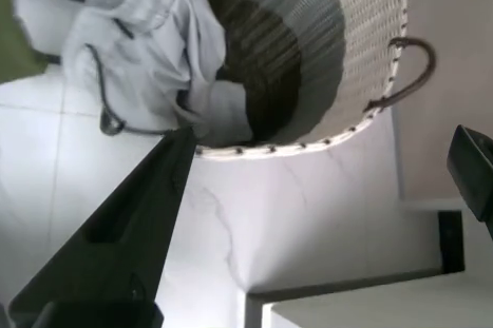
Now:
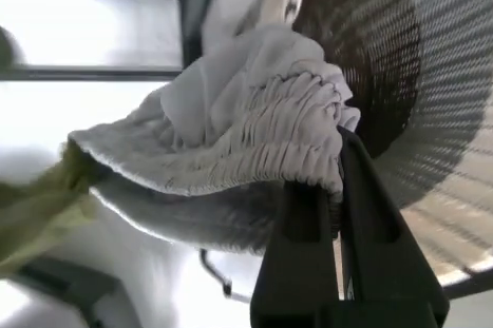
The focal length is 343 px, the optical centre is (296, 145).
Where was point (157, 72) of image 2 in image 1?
hidden
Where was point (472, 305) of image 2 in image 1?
[354, 299]
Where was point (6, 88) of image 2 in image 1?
out of view
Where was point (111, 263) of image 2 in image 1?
out of view
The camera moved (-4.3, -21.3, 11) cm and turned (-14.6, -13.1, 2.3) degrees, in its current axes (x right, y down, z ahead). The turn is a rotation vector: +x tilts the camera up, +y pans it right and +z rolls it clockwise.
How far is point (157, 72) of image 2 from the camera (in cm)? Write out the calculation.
Same point in image 1: hidden, so can't triangulate
Depth by eye: about 59.8 cm
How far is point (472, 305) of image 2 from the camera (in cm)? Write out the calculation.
Same point in image 1: (354, 299)
Lens distortion: small
With the camera's turn undone = (354, 299) rotated by (14.6, 13.1, -2.3) degrees = (436, 205)
Shift in y = 205 - 305 = -100 px
Pixels from centre = 205 - 145 = 60 px
Depth = (focal length * move down - pixels from centre * move ahead) / shift = (343 * (-21.3) - 60 * 11) / (-100) = (-7305.9 - 660) / (-100) = -7965.9 / (-100) = 79.7 cm
